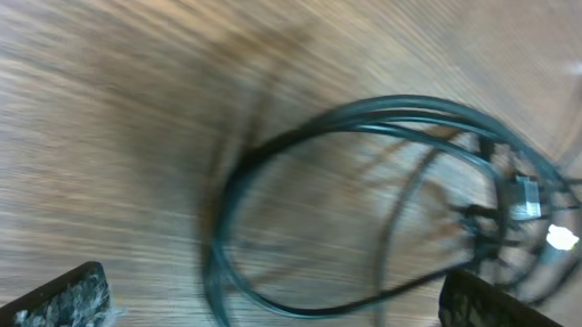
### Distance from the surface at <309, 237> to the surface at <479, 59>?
around 11.5 centimetres

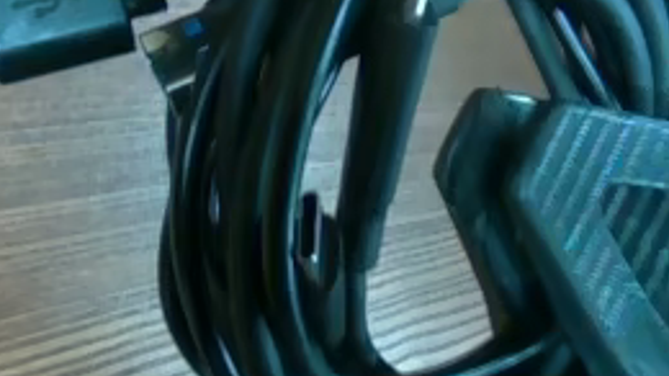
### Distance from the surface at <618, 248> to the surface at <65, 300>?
around 21.8 centimetres

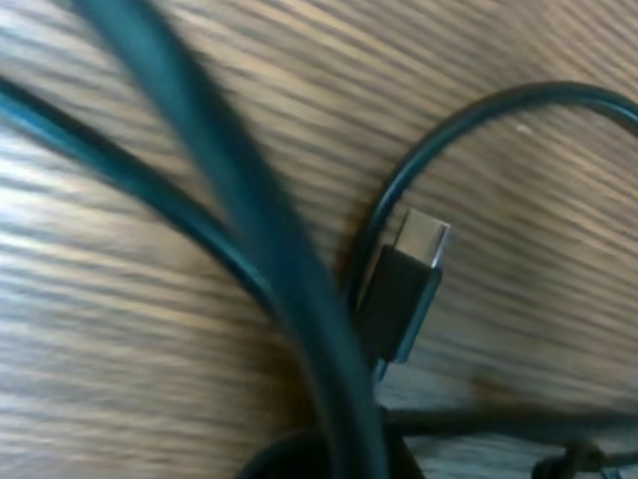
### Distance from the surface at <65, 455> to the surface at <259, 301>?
around 3.7 centimetres

